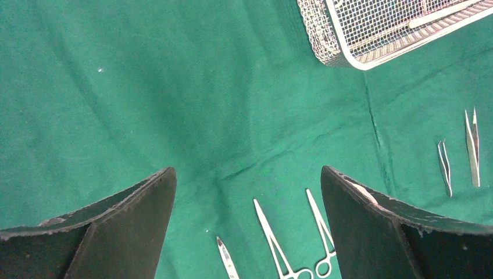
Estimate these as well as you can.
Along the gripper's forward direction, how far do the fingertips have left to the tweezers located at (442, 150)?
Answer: The tweezers located at (442, 150): 5.7 in.
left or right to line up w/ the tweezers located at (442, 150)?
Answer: My answer: right.
